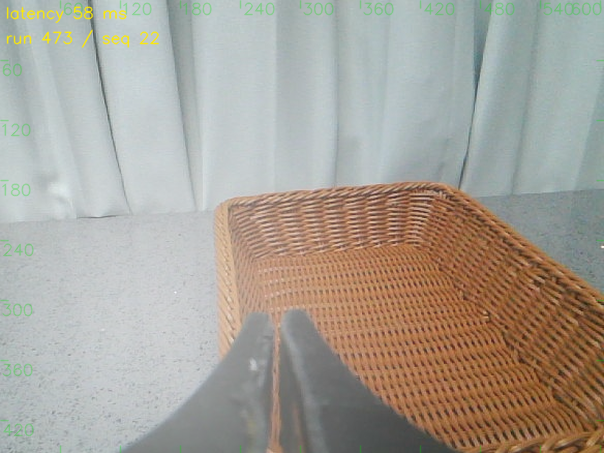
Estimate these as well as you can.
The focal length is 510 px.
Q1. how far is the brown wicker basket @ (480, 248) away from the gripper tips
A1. approximately 35.9 cm

